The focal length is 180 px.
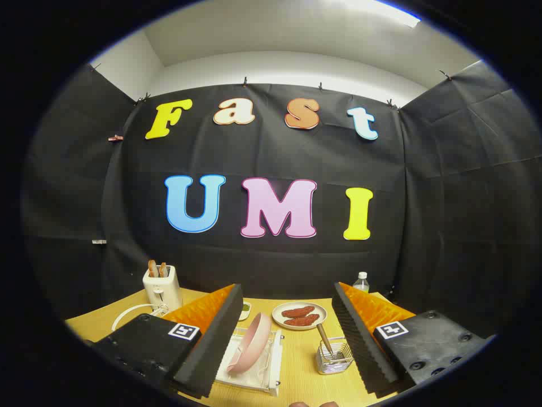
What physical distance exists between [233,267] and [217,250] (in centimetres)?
11.5

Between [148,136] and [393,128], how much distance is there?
149.1 cm

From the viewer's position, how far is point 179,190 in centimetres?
81.5

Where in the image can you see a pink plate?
(251, 343)

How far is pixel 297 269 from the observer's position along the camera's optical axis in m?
0.784

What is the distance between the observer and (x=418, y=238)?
2.404ft

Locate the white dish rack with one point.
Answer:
(254,370)

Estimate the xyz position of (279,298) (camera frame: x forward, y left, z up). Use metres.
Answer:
(0.765, -0.031, -0.514)

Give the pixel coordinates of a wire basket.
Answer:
(333, 359)

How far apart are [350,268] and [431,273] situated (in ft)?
1.498

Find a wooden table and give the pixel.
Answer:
(300,362)

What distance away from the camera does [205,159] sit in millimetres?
834

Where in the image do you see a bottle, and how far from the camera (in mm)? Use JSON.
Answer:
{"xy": [361, 281], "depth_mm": 518}

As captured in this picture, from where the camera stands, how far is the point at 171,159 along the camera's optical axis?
83.0cm

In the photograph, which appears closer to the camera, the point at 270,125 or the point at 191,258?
the point at 191,258

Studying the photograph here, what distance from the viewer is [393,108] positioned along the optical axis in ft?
2.991

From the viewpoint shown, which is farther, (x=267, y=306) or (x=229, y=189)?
(x=229, y=189)

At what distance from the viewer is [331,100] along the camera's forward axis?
2.914 ft

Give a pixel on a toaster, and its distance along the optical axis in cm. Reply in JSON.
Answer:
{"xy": [162, 287], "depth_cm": 49.2}

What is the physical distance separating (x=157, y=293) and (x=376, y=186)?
111.1 cm

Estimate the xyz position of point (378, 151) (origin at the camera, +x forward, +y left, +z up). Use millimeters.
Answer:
(865, -587, 340)

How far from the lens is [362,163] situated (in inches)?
33.63

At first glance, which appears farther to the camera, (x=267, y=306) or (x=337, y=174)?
(x=337, y=174)
